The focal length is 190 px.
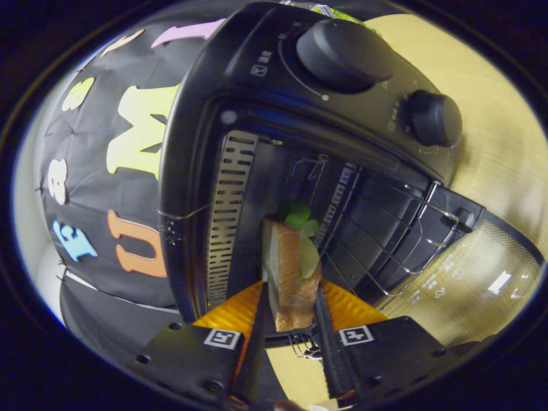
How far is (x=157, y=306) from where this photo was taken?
679 millimetres

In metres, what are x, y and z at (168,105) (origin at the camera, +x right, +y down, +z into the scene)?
(-0.318, -0.342, 0.410)

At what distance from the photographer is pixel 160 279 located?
0.622 meters

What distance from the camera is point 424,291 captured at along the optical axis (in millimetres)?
112

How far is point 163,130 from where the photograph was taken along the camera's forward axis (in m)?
0.440

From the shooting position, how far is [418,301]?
114mm

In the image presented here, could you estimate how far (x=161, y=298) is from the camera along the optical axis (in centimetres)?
65.9

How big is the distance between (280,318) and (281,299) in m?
0.019

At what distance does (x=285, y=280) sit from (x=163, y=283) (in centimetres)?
78.0

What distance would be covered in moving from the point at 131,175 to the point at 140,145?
0.382 ft

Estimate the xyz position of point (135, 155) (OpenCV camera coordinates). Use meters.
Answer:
(-0.452, -0.189, 0.459)

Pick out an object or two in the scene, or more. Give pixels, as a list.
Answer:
- desk (500, 132)
- knobs (343, 55)
- toaster oven (283, 171)
- glass door (466, 274)

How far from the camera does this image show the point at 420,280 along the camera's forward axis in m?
0.121

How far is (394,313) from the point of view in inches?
5.25

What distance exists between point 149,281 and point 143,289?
0.321 feet
